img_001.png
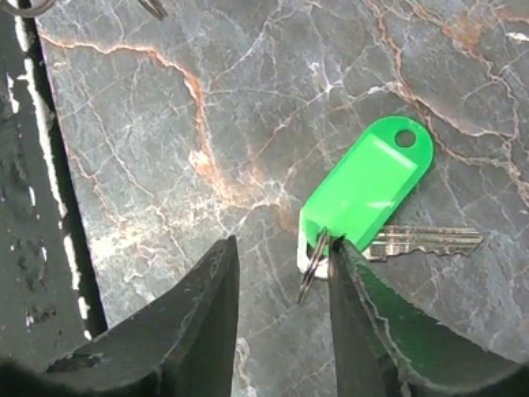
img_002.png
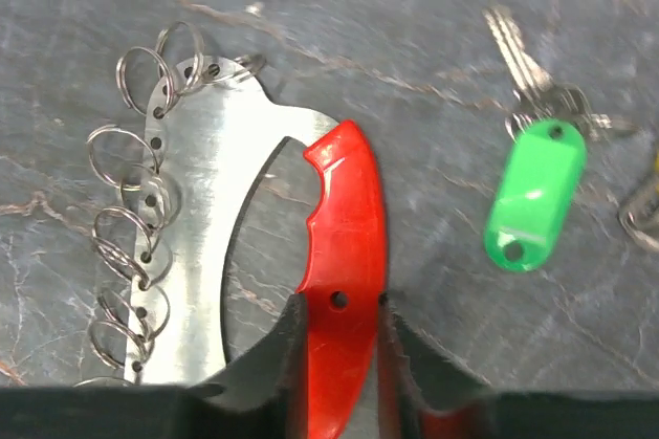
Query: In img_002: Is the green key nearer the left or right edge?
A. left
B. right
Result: B
